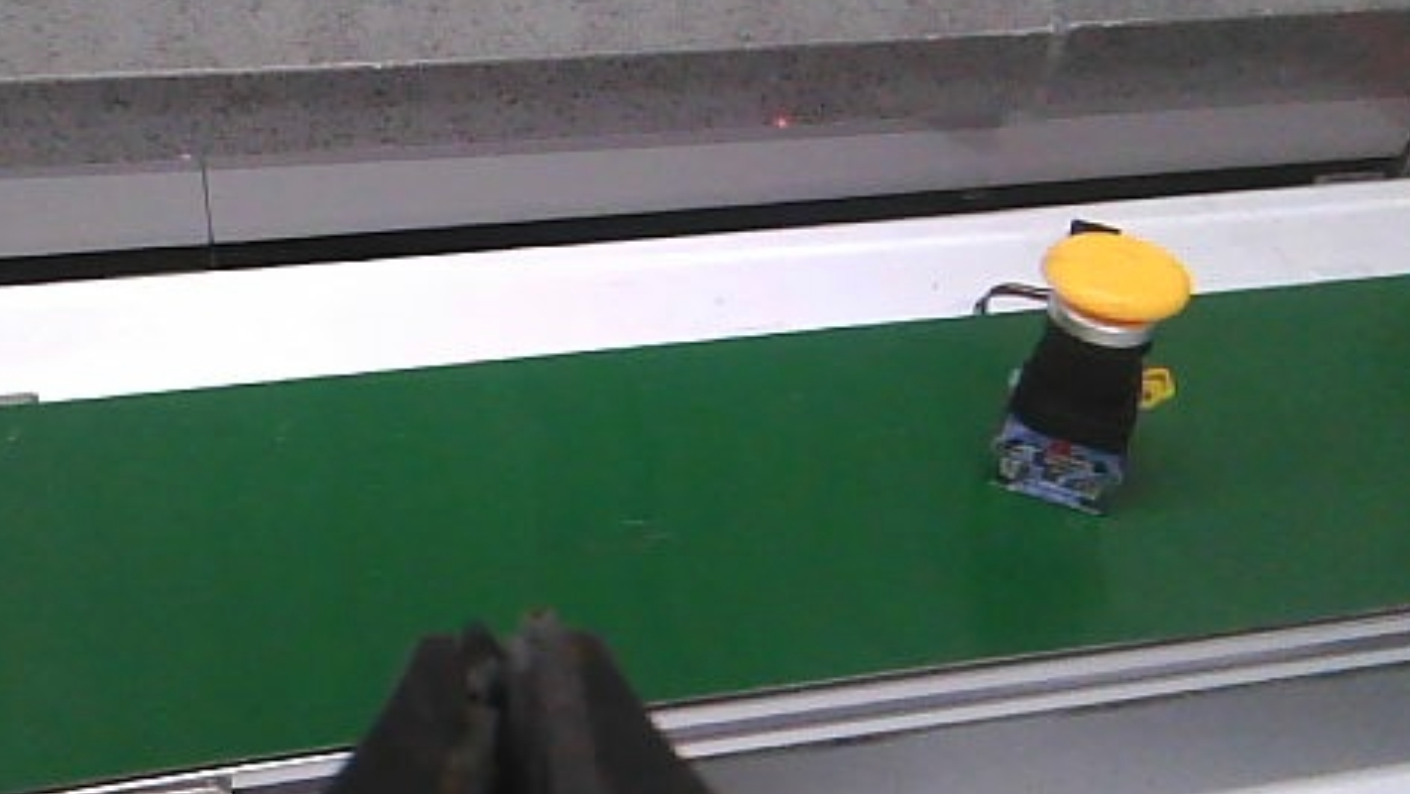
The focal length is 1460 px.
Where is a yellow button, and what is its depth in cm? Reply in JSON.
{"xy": [1125, 281], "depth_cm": 40.5}
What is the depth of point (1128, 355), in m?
0.406
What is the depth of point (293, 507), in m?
0.419
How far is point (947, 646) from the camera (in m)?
0.382
